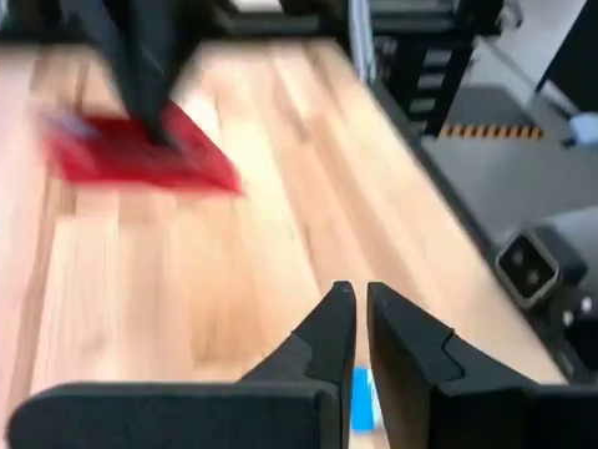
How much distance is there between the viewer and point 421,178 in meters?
0.378

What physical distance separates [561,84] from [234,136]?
241.7 centimetres

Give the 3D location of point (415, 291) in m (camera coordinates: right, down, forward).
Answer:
(0.086, 0.049, 0.292)

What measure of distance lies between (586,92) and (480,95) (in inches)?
20.63

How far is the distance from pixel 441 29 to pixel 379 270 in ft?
1.462

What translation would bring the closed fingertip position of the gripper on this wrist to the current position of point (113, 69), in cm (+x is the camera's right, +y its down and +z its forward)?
(-10.4, -9.3, 8.7)

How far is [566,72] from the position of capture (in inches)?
82.66

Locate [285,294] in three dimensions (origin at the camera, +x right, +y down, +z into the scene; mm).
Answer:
(-9, 49, 284)

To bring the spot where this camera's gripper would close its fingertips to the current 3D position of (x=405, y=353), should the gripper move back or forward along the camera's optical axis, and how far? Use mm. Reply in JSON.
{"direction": "back", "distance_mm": 40}

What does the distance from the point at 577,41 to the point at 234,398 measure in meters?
2.645

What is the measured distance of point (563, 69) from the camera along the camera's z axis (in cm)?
211.9

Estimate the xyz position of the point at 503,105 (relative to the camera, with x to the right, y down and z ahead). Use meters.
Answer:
(1.074, -0.623, 2.043)

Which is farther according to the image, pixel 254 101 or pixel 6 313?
pixel 254 101

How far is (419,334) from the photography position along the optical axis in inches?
2.85

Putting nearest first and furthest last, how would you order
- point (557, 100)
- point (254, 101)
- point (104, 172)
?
point (104, 172) < point (254, 101) < point (557, 100)

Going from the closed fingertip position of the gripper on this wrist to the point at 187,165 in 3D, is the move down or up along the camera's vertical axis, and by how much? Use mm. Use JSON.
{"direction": "up", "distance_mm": 51}

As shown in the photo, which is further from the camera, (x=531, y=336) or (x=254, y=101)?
(x=254, y=101)

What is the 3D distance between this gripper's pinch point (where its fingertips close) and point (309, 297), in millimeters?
178

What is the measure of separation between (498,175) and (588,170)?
0.473 m

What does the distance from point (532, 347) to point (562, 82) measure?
243.3cm

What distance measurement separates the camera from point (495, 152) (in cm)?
174.7

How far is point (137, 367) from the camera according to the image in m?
0.244

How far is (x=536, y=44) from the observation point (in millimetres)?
2335

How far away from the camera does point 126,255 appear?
298 millimetres

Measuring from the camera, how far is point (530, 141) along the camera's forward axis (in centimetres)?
183.5

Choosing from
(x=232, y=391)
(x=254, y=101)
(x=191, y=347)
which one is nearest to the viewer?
(x=232, y=391)

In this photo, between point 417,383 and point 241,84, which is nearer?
point 417,383
